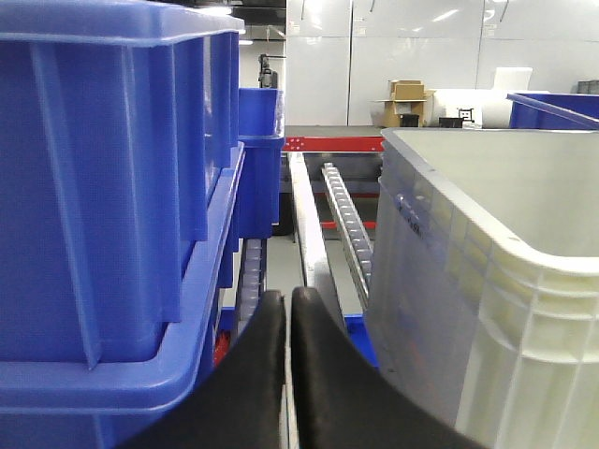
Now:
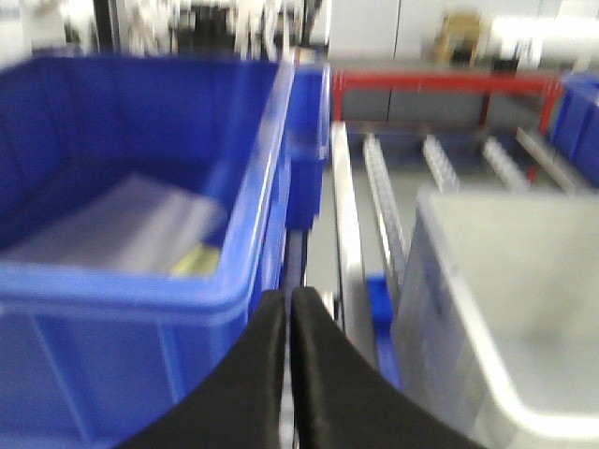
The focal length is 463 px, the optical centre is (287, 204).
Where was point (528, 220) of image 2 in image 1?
[501, 160]
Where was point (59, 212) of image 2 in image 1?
out of view
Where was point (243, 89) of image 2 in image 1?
hidden
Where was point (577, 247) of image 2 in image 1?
[556, 189]
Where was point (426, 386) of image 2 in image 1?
[411, 343]
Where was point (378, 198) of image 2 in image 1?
[341, 219]
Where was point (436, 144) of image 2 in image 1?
hidden
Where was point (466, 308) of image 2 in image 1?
[450, 192]
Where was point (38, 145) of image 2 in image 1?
out of view
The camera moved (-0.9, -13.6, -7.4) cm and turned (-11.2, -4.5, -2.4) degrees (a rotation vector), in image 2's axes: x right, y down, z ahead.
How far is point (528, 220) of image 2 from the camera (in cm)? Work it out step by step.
Match in image 1: (501, 160)
Lens distortion: small
With the camera's turn undone = (501, 160) rotated by (11.2, 4.5, 2.4) degrees = (560, 73)
Disparity in y = 73 - 220 = -147 px
Pixels from centre = 73 - 204 = -131 px
Depth = (focal length * move down - pixels from centre * move ahead) / disparity = (463 * (-13.6) - (-131) * (-7.4)) / (-147) = (-6296.8 - 969.4) / (-147) = -7266.2 / (-147) = 49.4 cm
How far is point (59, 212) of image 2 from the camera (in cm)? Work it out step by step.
Match in image 1: out of view, so can't triangulate
Estimated depth ≈ 56.2 cm
